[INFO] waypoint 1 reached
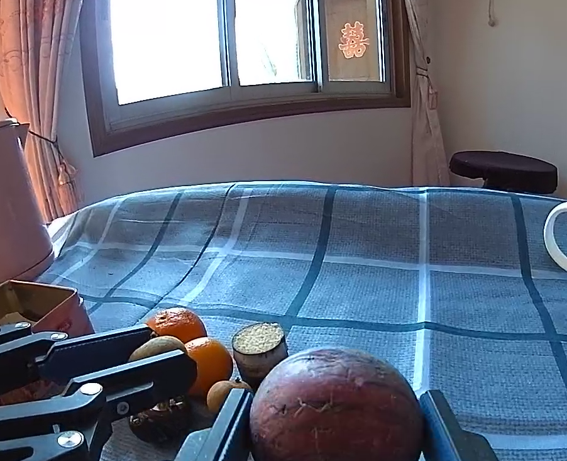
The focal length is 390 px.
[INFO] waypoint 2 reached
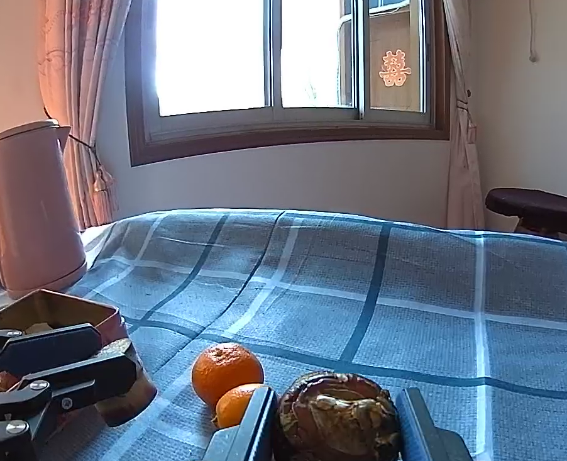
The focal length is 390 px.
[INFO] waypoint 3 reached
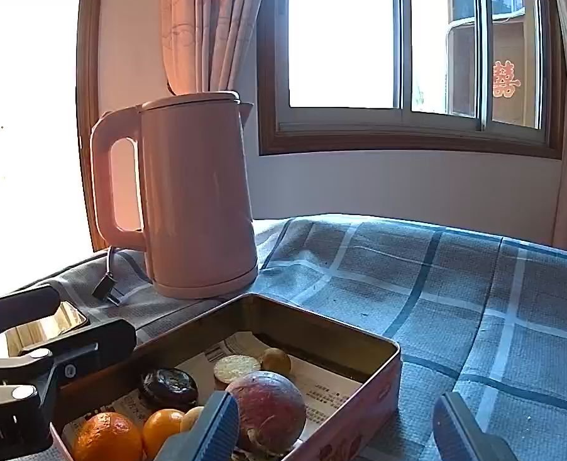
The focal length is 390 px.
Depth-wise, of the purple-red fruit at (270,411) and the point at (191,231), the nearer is the purple-red fruit at (270,411).
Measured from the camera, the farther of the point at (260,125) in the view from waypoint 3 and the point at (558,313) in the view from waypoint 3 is the point at (260,125) in the view from waypoint 3.
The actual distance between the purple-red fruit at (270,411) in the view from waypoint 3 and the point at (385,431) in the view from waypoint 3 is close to 9 cm.
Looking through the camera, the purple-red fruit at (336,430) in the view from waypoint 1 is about 8 cm away.
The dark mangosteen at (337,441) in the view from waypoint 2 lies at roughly 9 cm from the camera.
